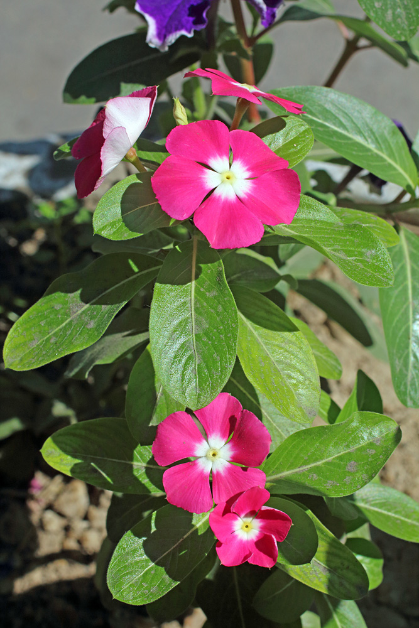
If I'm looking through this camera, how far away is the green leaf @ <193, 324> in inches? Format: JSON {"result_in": 9.5}
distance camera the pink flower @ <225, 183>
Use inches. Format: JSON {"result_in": 9.3}
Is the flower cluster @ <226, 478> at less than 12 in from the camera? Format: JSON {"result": true}
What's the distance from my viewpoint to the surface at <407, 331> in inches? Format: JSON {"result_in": 12.0}
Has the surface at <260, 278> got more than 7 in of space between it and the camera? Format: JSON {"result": true}
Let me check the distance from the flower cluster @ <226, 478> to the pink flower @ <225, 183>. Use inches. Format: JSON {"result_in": 3.5}
